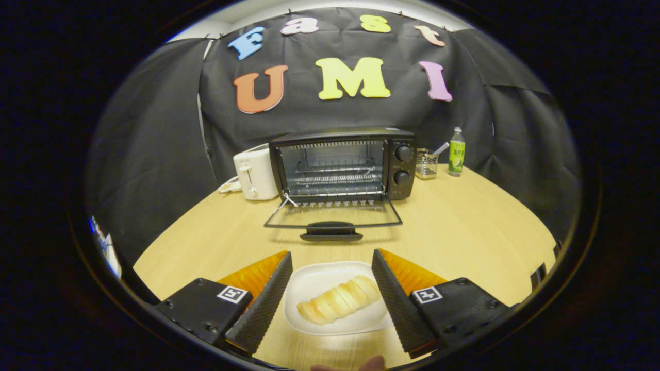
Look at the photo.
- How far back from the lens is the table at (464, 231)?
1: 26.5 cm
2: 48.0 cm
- 1
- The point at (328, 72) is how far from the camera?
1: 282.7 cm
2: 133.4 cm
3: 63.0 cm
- 3
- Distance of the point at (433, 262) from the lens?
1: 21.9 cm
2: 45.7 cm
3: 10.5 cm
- 1
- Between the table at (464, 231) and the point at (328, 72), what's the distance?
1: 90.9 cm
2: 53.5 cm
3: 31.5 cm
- 1
